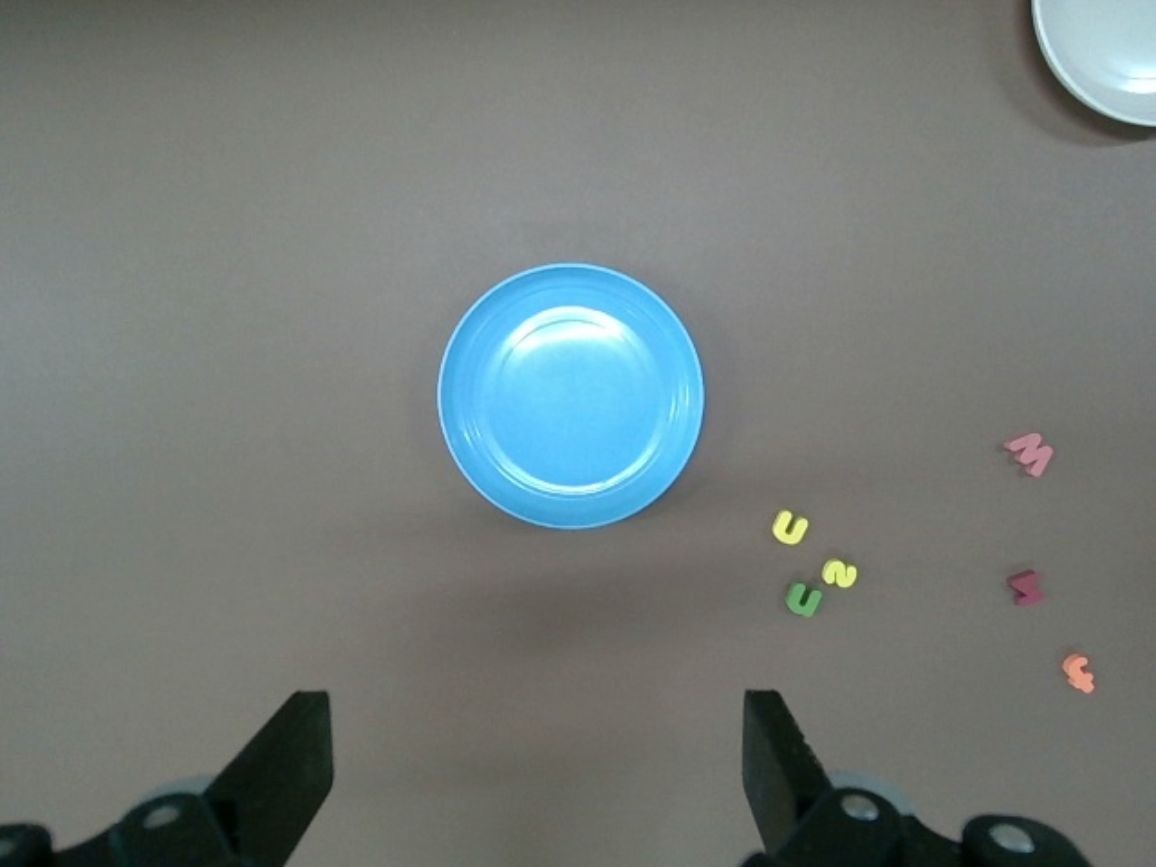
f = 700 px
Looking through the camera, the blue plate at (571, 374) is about 21.2 inches away.
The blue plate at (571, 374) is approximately 7.7 inches in width.
